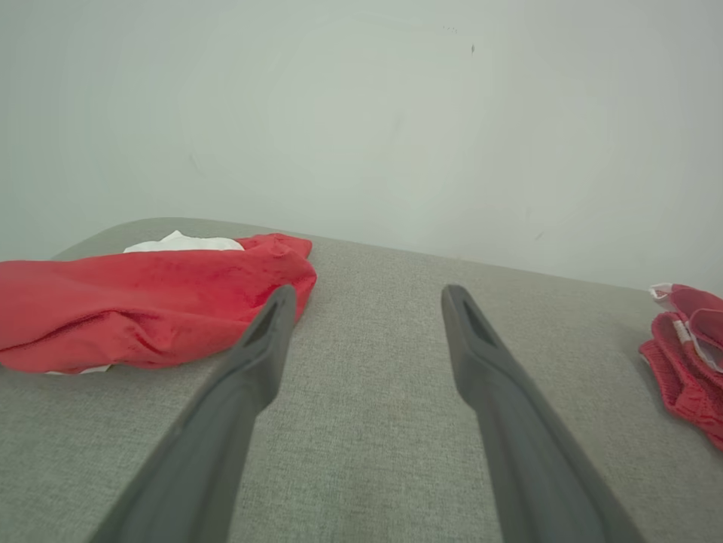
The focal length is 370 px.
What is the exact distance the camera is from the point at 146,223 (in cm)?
47.2

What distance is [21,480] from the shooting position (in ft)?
0.558

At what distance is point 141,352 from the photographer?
197mm

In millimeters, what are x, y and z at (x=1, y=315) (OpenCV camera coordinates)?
(-200, 24, 197)

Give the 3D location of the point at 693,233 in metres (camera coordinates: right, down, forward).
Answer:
(0.552, -0.064, 0.587)

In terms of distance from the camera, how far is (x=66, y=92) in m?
0.582

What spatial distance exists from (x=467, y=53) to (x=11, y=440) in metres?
0.613

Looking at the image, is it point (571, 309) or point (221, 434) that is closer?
point (221, 434)

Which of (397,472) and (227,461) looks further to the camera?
(397,472)

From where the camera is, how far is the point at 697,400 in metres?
0.231

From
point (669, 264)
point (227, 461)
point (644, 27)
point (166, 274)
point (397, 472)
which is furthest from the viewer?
point (669, 264)

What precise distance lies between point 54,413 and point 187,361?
78mm

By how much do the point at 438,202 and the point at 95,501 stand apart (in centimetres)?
55.3

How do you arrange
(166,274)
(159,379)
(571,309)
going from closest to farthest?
(159,379)
(166,274)
(571,309)

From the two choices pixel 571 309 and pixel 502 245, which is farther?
pixel 502 245

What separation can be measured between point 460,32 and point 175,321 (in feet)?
1.706

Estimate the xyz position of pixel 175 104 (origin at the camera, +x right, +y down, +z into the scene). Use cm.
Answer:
(-28.8, -26.1, 57.6)

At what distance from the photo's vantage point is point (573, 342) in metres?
0.318

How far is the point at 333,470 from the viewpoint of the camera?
0.194 metres

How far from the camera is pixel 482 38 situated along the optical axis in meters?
0.504

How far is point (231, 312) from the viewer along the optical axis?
0.261m

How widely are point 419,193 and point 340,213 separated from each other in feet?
0.448

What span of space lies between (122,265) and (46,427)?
0.112 m
